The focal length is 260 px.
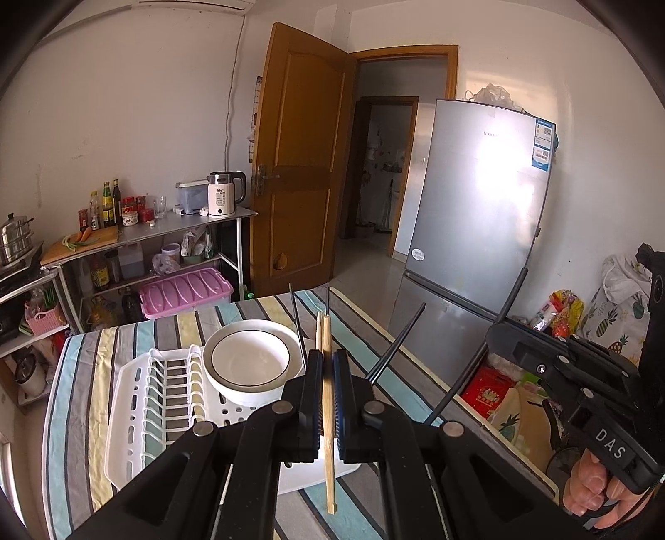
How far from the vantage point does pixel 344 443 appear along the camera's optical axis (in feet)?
0.22

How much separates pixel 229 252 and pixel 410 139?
2289 millimetres

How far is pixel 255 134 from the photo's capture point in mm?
1204

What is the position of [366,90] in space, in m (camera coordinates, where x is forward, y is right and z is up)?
(2.483, 0.466, 2.539)

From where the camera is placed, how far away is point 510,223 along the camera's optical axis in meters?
0.71

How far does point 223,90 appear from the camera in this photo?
1175 mm

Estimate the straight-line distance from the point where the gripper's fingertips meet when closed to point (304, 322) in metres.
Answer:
0.45

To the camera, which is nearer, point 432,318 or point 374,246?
point 432,318

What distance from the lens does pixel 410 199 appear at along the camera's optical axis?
2704mm

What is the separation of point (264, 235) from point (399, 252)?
196.8 centimetres

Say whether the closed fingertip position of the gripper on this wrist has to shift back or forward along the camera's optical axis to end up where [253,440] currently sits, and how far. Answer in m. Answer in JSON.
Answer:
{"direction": "back", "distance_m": 0.068}

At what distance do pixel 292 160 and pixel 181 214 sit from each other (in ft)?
2.49

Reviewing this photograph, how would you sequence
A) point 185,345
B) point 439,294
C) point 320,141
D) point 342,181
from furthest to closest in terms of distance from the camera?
1. point 342,181
2. point 320,141
3. point 439,294
4. point 185,345

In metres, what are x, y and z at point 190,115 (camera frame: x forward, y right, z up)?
(1.126, -0.855, 1.082)

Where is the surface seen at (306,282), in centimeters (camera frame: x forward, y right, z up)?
(206.7, -19.0, 6.7)

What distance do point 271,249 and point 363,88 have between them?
2.60 meters

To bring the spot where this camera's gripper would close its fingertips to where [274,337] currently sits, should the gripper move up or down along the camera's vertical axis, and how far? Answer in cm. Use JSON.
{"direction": "down", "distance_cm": 3.9}

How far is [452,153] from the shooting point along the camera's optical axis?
30.69 inches

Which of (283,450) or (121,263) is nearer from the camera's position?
(283,450)

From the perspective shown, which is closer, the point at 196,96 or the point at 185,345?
the point at 185,345

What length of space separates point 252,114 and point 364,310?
1705mm

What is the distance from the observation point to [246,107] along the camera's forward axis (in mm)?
1356

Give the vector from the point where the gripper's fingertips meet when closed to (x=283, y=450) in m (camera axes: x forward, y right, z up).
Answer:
(-0.064, -0.014, -0.014)

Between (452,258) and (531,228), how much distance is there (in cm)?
34.7

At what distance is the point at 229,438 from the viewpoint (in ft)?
0.22

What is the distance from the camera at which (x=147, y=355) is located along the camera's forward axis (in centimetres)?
38.3

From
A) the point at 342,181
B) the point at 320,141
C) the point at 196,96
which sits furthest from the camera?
the point at 342,181
